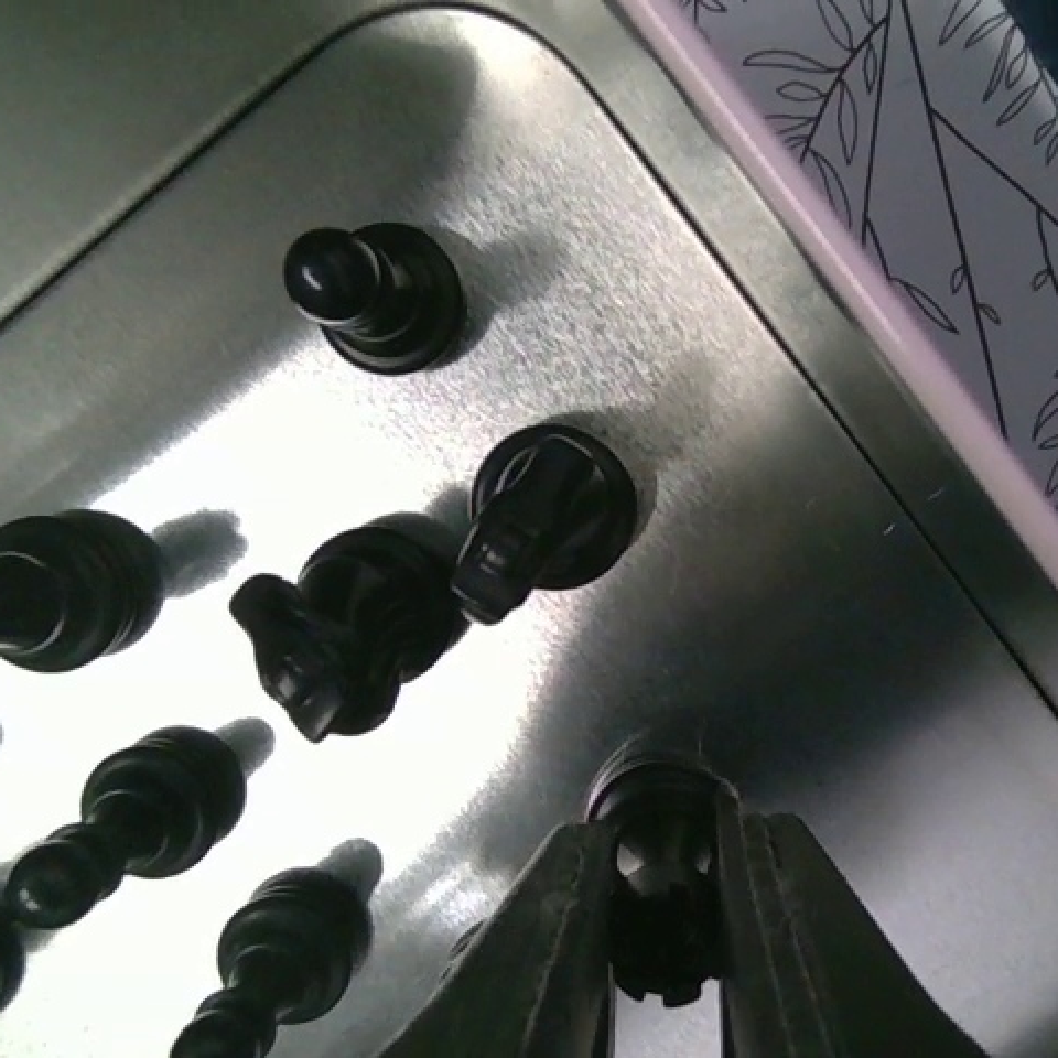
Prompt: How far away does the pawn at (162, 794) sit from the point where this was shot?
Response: about 4.1 inches

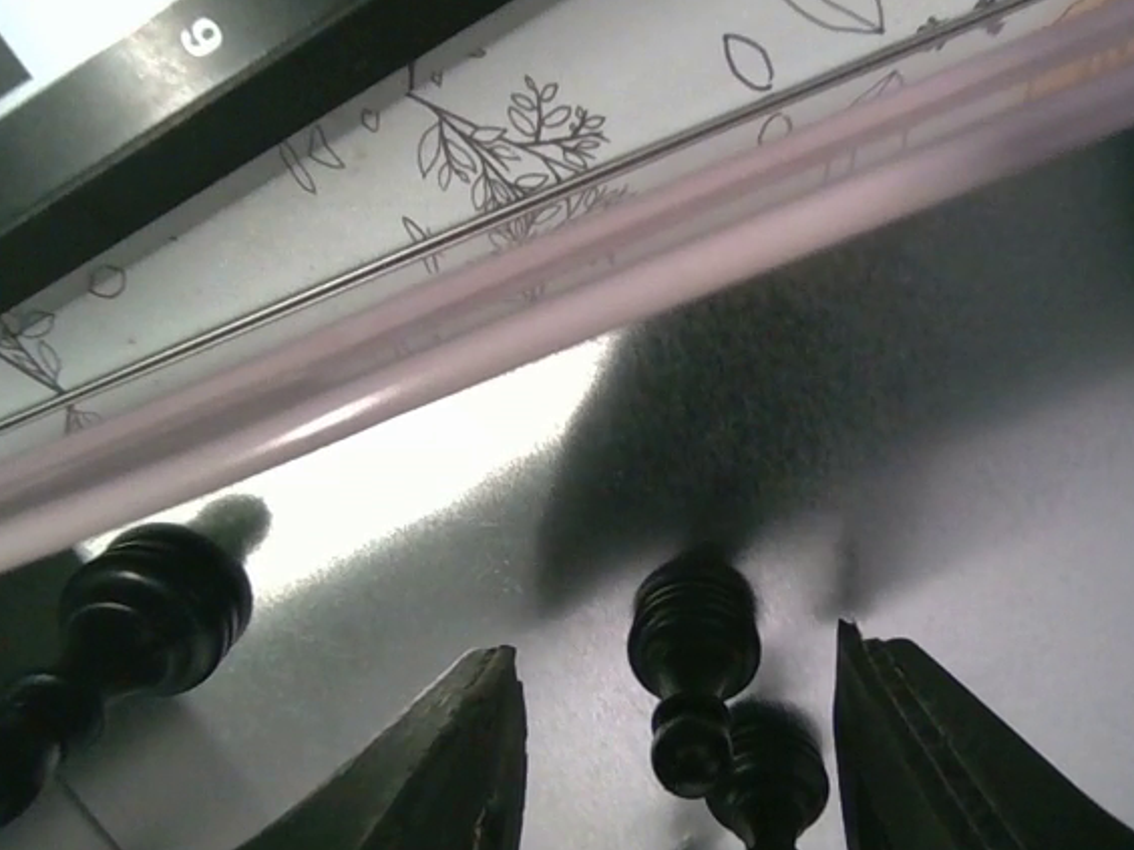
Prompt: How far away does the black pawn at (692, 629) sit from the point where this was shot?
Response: about 4.0 inches

